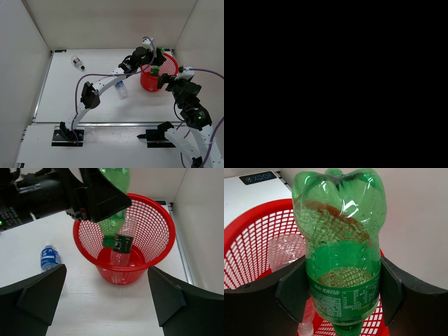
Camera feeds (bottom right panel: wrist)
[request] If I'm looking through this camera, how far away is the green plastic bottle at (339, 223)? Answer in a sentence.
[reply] The green plastic bottle at (339, 223) lies at roughly 10.5 cm from the camera.
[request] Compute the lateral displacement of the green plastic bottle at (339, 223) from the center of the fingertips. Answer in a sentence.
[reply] The side offset from the fingertips to the green plastic bottle at (339, 223) works out to 0.2 cm left.
